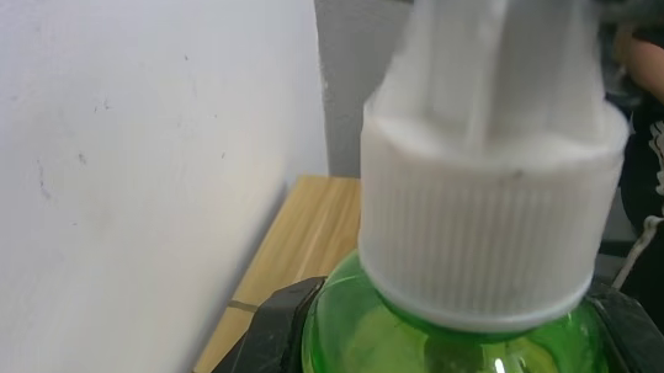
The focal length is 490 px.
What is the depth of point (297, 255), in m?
0.458
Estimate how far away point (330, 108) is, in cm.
73.3
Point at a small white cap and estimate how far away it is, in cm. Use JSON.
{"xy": [477, 257], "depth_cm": 5.3}
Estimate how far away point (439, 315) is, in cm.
5.6
